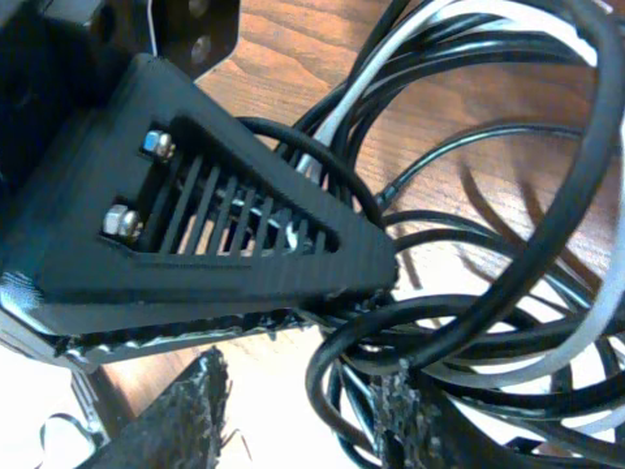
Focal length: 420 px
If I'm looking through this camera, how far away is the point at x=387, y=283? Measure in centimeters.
10.0 centimeters

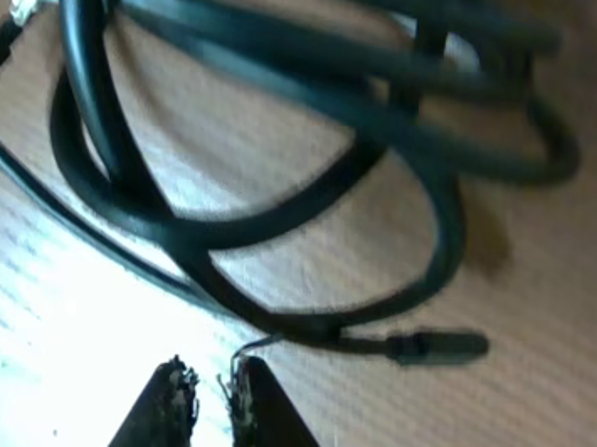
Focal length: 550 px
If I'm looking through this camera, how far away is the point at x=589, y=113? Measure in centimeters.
15.6 centimeters

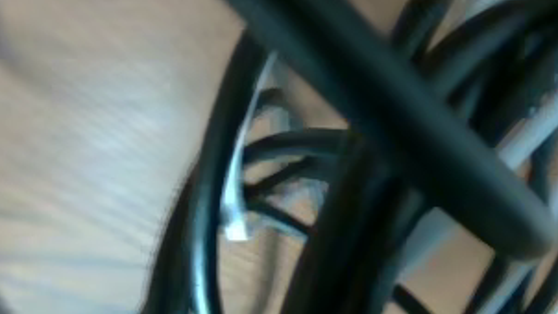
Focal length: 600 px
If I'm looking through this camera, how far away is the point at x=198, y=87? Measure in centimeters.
18.2 centimeters

